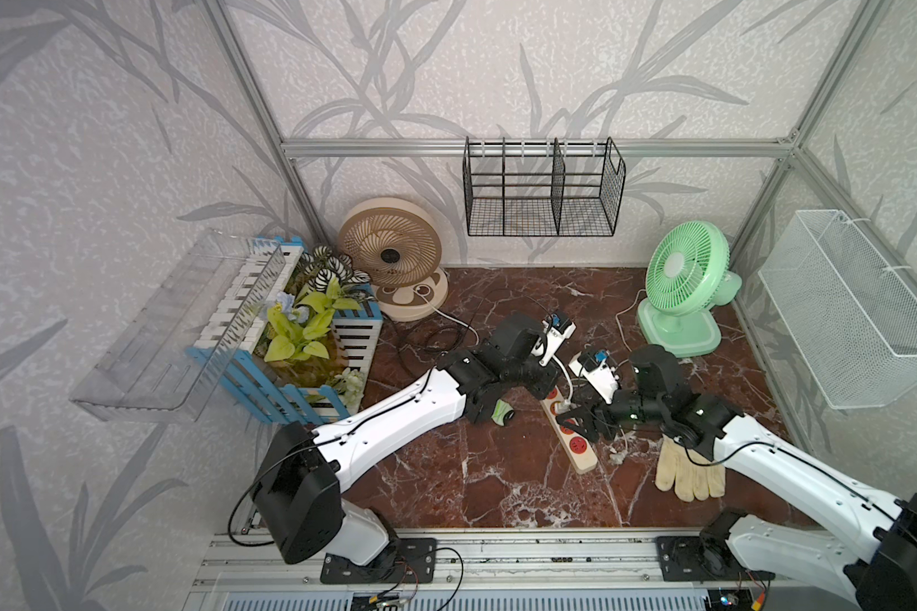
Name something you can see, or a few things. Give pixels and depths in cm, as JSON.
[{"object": "blue white wooden crate", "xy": [286, 340], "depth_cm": 75.6}, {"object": "beige desk fan", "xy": [394, 245], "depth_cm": 93.8}, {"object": "green potted plant", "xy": [297, 325], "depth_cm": 81.4}]
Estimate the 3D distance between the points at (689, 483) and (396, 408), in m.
0.64
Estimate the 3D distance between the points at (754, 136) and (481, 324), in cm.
80.4
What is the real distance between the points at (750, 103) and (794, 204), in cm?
27.4
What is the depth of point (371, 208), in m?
0.91
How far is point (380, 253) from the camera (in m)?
0.95
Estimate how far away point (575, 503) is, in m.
0.82
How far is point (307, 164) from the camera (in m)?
1.01
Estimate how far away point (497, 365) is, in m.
0.60
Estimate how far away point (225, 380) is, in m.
0.78
